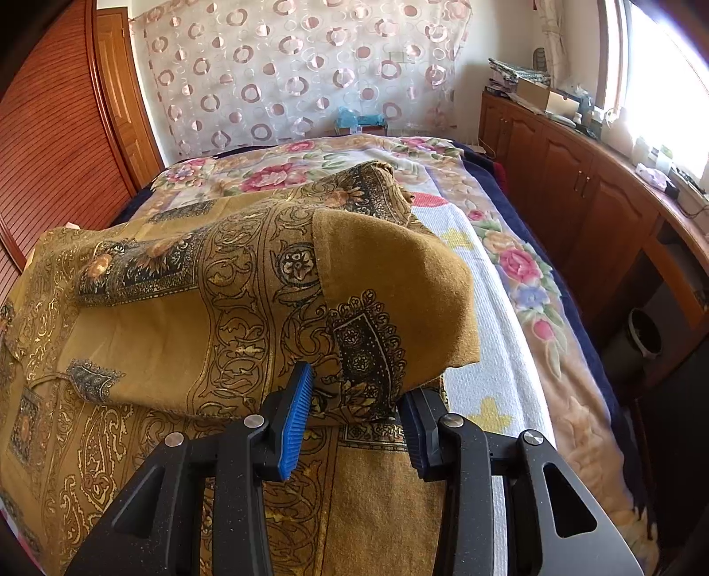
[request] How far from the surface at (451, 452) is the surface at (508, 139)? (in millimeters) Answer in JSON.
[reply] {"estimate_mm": 1679}
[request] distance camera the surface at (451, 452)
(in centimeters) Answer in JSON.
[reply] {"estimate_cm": 6.5}
